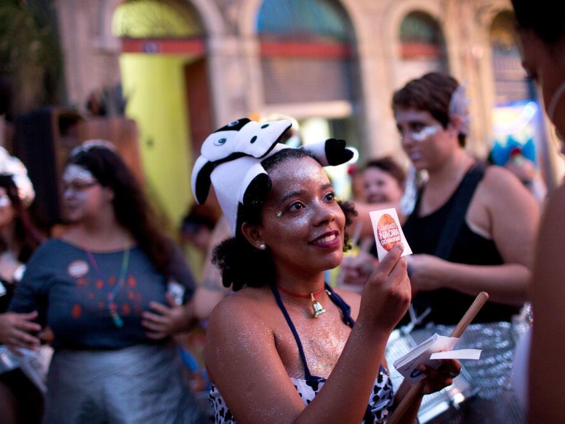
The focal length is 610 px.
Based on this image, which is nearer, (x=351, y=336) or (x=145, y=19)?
(x=351, y=336)

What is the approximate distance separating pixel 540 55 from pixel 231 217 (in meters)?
1.12

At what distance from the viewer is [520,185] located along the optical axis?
8.75ft

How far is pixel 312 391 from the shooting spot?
1661mm

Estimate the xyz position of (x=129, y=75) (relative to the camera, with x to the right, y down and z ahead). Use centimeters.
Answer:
(-253, -226, 1027)

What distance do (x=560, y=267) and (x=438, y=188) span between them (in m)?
2.06

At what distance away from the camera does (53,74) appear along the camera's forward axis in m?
7.74

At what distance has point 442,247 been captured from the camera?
266cm

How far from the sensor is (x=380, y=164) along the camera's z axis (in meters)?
4.91

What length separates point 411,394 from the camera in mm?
1642

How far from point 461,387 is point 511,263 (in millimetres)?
584

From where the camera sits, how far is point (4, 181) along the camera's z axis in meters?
3.94

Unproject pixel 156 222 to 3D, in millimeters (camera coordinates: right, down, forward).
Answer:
(-725, 61, 3553)

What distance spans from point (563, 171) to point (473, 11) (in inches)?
157

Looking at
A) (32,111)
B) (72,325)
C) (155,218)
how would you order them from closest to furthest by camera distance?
(72,325) → (155,218) → (32,111)

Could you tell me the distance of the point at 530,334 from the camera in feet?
3.29

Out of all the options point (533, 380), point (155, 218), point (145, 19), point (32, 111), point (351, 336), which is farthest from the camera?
point (145, 19)

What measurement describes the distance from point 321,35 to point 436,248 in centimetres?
873

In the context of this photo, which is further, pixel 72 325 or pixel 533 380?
pixel 72 325

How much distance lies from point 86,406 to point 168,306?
631 mm

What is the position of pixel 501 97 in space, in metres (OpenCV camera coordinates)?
(4.70, -2.47, 12.90)

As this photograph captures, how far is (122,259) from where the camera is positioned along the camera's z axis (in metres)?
3.31

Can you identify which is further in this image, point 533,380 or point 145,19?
point 145,19
